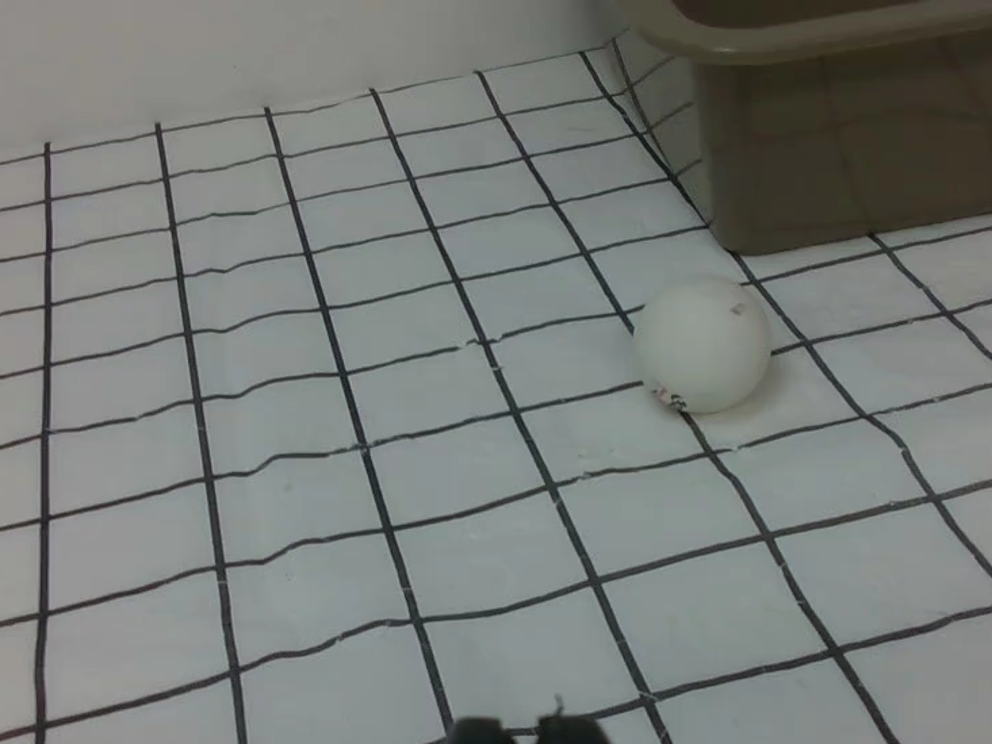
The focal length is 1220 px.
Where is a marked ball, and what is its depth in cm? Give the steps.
Location: (701, 342)
Endpoints: (694, 277), (711, 414)
Span in the image = sqrt((711 - 694)**2 + (414 - 277)**2) = 138 px
Actual span ~ 4.1 cm
Distance from the camera = focal length * actual span / span in the image = 1220 * 4.1 / 138 = 36.2 cm
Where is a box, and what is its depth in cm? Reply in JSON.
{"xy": [979, 148], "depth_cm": 40.8}
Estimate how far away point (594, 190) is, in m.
0.483
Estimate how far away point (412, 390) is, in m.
0.397
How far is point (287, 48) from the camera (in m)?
0.560
